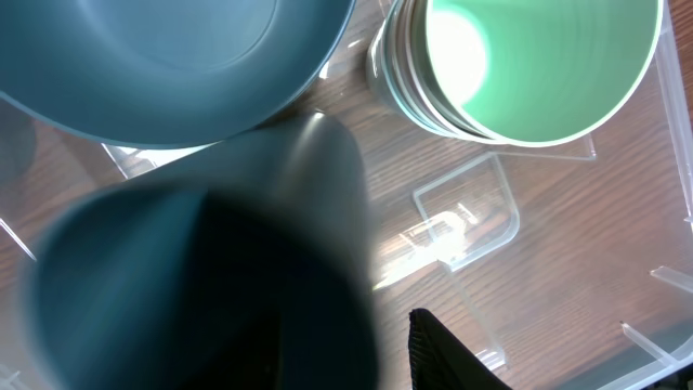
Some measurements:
In which horizontal direction must the mint cup at 539,61 be translated to be centred in the frame? Answer: left
would the container at 535,237 travel farther from the camera or closer to it on its way to the mint cup at 539,61? Answer: closer
Holding the gripper in place, would the container at 535,237 need a rightward shift to come in line with it? Answer yes or no. Answer: no
To get to the mint cup at 539,61, what vertical direction in the photo does the container at 535,237 need to move in? Answer: up
